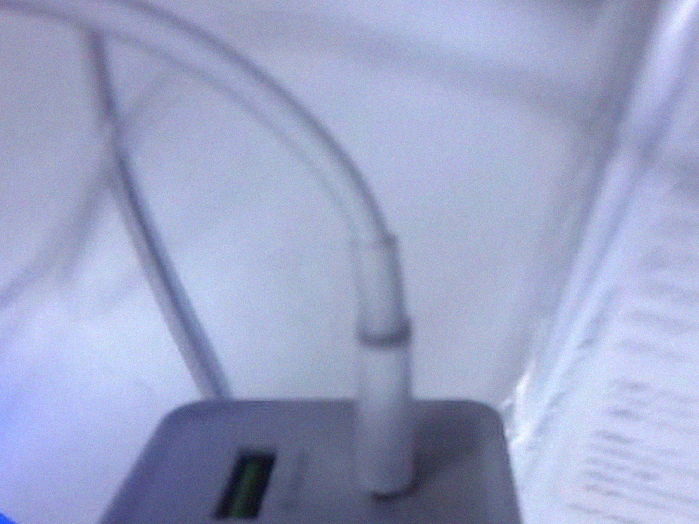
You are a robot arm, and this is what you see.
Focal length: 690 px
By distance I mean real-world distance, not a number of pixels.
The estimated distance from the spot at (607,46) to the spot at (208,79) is one hundred twenty-six millimetres.
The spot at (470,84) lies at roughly two hundred twenty-one millimetres from the camera.
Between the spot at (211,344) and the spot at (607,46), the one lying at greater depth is the spot at (211,344).
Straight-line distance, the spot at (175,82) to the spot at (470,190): one hundred two millimetres.
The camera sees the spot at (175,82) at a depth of two hundred thirty-three millimetres.
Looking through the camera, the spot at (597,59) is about two hundred fourteen millimetres away.
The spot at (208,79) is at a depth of two hundred thirty-one millimetres.
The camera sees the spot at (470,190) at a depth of two hundred twenty-six millimetres.
